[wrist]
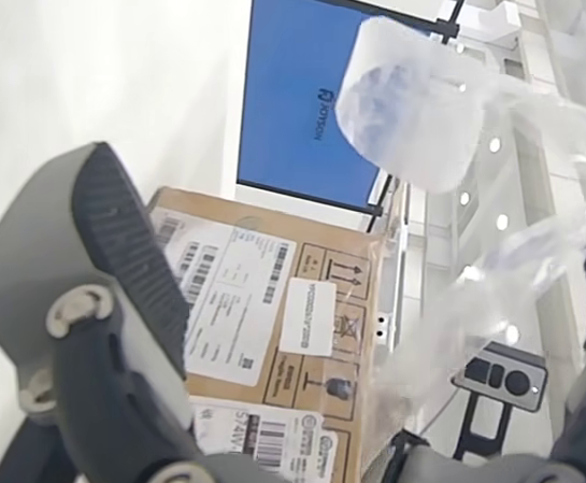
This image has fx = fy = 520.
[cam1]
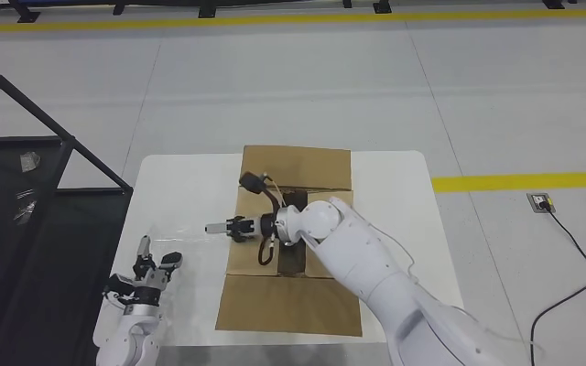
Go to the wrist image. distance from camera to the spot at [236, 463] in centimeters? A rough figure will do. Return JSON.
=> {"estimate_cm": 7}
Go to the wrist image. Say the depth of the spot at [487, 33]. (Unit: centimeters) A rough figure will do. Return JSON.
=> {"estimate_cm": 638}
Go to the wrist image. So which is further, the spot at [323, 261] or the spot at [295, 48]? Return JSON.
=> {"estimate": "spot at [295, 48]"}
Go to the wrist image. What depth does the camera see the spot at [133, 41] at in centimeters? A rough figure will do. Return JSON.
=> {"estimate_cm": 26}
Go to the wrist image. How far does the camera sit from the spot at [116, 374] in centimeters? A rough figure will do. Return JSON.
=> {"estimate_cm": 8}
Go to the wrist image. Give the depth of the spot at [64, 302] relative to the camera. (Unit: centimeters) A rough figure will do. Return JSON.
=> {"estimate_cm": 9}
